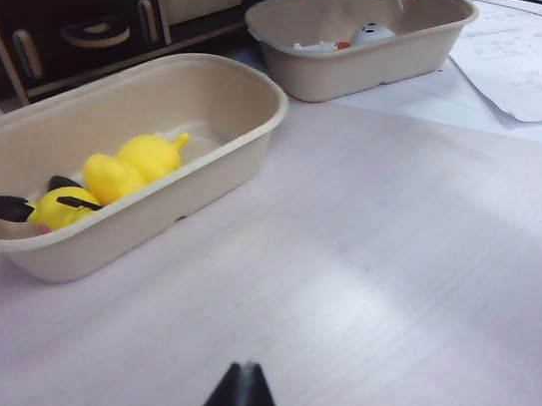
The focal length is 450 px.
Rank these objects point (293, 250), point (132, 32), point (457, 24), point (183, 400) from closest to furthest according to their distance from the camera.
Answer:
point (183, 400)
point (293, 250)
point (132, 32)
point (457, 24)

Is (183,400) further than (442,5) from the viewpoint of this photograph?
No

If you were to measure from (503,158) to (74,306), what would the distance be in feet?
0.88

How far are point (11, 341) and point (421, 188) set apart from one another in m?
0.23

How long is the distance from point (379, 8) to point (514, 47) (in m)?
0.13

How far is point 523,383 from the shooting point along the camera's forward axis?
7.34 inches

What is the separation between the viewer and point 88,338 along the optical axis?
0.692ft

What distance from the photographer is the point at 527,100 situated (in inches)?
13.57

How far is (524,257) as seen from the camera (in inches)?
9.20

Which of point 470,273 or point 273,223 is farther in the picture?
point 273,223

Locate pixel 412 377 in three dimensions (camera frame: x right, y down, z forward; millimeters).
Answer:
(60, 74, 191)

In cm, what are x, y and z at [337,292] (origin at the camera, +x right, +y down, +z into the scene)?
(3.3, 4.4, 22.3)

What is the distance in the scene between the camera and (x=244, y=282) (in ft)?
0.75

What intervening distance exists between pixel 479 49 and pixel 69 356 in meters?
0.41

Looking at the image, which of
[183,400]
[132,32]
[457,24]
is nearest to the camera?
[183,400]

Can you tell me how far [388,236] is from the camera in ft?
0.81

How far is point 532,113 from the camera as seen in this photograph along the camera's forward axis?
1.084 ft

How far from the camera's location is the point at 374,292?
0.728 ft

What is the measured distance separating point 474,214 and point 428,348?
9.5 cm

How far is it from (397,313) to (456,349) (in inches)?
1.15

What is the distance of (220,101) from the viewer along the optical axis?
321 mm

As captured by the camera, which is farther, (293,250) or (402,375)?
(293,250)

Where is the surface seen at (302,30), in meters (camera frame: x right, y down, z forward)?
(0.028, -0.153, 0.399)
